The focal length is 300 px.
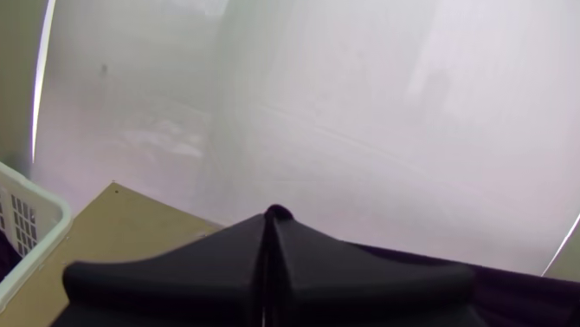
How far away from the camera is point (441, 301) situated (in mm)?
42

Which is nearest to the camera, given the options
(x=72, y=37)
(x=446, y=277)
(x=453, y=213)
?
(x=446, y=277)

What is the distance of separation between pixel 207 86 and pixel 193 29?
121mm

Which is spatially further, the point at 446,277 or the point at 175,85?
the point at 175,85

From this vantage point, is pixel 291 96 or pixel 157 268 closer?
pixel 157 268

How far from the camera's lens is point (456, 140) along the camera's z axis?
621 mm

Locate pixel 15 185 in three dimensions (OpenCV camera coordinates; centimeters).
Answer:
(-50.5, 5.2, 37.8)

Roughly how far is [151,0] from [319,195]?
22.21 inches

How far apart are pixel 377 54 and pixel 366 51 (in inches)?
0.88

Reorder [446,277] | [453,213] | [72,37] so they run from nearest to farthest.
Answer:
[446,277] < [72,37] < [453,213]

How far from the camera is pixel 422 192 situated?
2.197 feet

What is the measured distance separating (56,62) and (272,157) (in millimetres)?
600

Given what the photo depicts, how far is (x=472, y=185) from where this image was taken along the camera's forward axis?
666 millimetres

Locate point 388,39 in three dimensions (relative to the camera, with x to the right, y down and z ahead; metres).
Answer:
(0.202, -0.244, 0.542)

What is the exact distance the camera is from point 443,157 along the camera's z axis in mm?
637

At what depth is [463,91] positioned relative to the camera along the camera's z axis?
57.9 cm

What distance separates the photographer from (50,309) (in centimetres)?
24.8

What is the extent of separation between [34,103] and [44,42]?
17.6cm

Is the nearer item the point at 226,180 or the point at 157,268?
the point at 157,268

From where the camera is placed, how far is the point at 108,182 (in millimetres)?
662

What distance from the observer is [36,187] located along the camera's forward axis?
393 mm

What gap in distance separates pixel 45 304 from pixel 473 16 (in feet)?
2.988

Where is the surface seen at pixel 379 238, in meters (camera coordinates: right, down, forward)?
(0.227, 0.191, 0.717)
